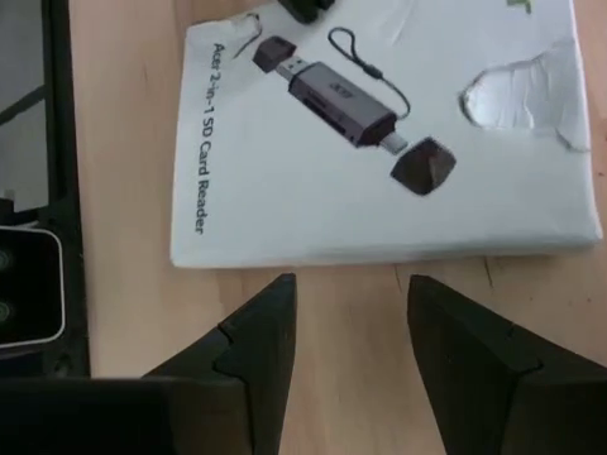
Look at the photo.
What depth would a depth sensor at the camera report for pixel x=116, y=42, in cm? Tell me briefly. 18.2 cm.
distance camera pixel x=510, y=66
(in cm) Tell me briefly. Roughly 9.4 cm from the viewpoint.
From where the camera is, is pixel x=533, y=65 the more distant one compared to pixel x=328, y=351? no
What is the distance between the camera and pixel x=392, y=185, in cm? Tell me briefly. 10.5 cm, roughly.
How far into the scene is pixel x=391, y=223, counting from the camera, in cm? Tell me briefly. I'd estimate 10.4 cm.
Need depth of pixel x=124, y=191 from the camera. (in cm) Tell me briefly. Close to 16.8 cm.
